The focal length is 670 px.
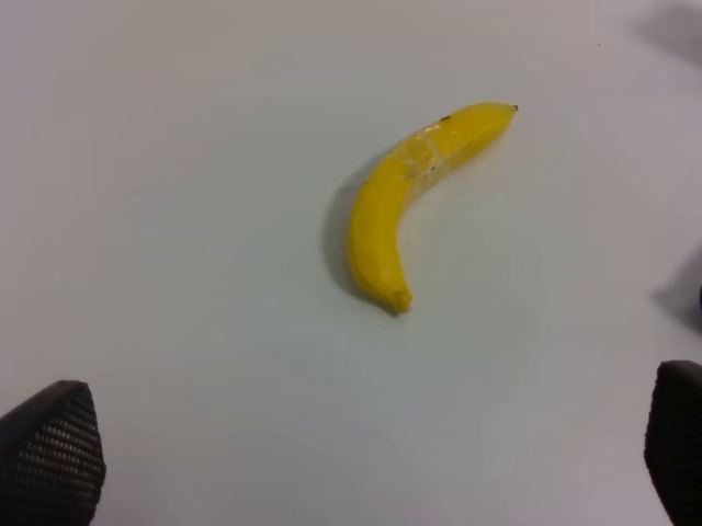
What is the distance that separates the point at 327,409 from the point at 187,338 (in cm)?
9.3

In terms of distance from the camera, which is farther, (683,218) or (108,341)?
(683,218)

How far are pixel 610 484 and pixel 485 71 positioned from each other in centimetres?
31.2

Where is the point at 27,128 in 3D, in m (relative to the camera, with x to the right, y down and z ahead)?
(-0.228, -0.095, 0.472)

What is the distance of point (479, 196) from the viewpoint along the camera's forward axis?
1.490 ft

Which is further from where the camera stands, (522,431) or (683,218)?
(683,218)

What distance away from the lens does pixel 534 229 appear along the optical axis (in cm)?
44.0

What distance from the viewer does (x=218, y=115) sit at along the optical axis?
485mm

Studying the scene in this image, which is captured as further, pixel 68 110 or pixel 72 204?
pixel 68 110

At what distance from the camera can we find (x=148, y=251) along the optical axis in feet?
1.388

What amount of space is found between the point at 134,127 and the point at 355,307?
8.30 inches

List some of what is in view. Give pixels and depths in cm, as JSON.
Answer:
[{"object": "banana", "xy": [400, 202], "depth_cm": 42.6}]

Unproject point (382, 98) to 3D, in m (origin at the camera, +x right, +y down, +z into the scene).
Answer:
(0.021, -0.124, 0.500)

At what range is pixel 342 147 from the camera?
0.473m

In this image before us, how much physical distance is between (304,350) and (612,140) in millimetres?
272

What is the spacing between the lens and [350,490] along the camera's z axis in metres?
0.349

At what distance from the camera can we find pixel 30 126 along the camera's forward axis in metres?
0.473

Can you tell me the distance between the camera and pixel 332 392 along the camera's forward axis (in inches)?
14.84
